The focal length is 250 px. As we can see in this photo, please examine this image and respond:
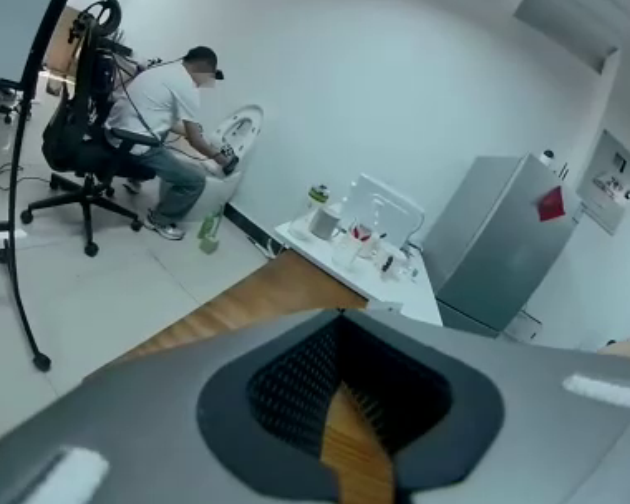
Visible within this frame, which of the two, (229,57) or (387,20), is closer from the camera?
(387,20)

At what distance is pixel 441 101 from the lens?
1.47 meters

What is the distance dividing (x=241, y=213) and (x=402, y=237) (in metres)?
1.61

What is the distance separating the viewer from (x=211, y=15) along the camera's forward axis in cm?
183.5

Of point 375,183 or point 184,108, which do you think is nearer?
point 375,183

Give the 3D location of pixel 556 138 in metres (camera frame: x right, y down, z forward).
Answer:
(1.799, -0.742, 1.249)

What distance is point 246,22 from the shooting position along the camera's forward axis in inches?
69.06

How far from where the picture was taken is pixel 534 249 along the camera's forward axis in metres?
1.05

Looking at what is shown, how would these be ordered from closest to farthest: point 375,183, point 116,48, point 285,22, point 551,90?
point 375,183 → point 551,90 → point 285,22 → point 116,48

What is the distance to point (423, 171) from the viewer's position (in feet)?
5.39

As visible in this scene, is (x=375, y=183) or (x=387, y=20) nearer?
(x=375, y=183)

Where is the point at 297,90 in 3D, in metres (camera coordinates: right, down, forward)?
(-0.165, -1.323, 1.784)

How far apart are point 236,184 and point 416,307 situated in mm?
1790

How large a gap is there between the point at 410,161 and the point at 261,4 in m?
2.14

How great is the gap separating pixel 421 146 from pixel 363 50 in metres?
0.93

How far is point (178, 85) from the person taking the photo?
110.8 centimetres

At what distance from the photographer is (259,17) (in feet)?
5.59

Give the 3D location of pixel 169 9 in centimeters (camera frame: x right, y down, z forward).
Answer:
(-192.8, -286.8, 196.1)

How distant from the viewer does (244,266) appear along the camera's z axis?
1915 millimetres

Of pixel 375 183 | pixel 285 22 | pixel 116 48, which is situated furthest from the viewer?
pixel 116 48

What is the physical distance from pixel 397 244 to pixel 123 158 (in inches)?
60.33

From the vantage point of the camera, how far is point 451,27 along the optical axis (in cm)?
127.6

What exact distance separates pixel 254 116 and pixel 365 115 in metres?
0.94
